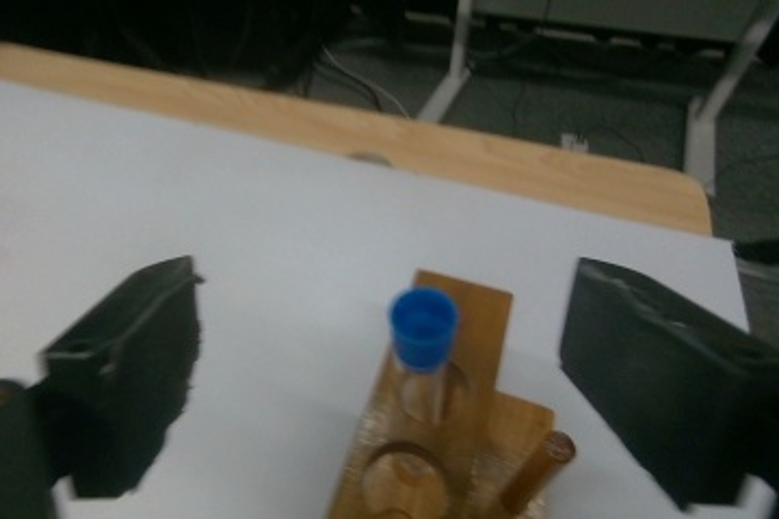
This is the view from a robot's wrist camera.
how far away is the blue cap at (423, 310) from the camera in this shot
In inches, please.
about 4.5 in
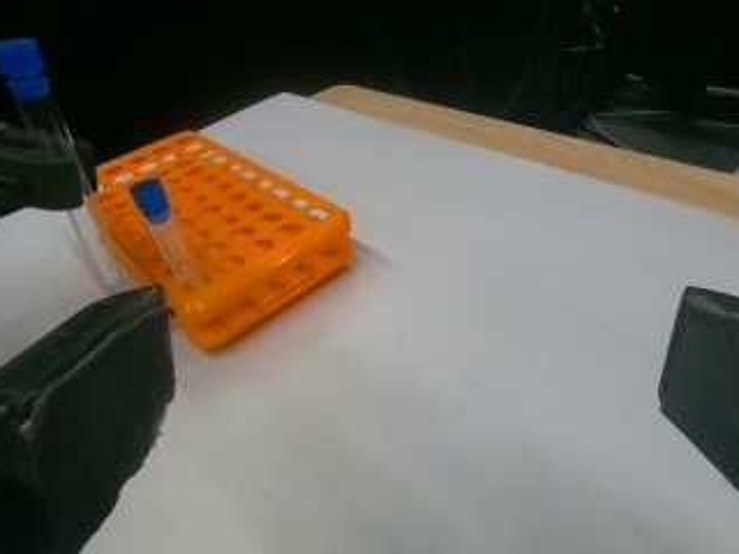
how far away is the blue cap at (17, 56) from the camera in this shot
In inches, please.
about 7.6 in
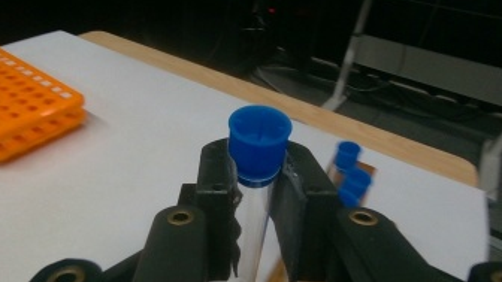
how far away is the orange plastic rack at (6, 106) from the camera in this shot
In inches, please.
about 14.7 in
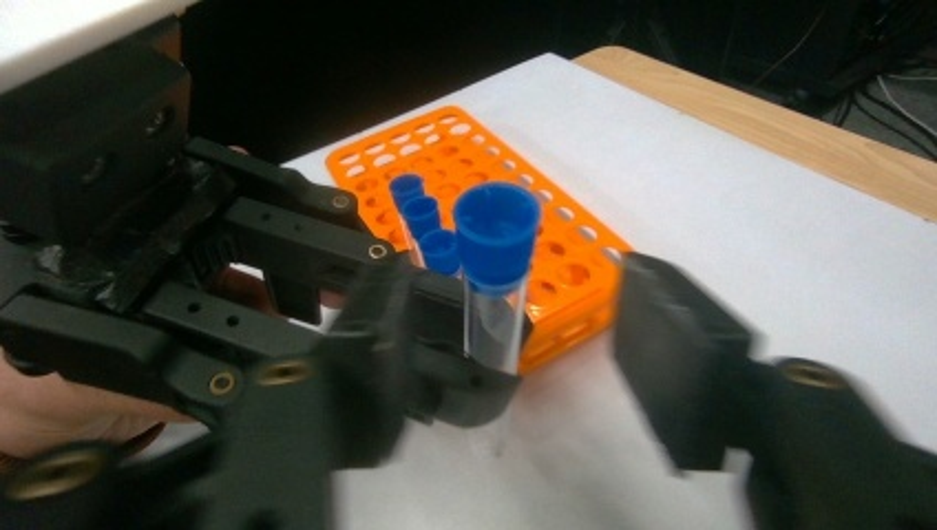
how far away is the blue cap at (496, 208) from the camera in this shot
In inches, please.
about 3.6 in
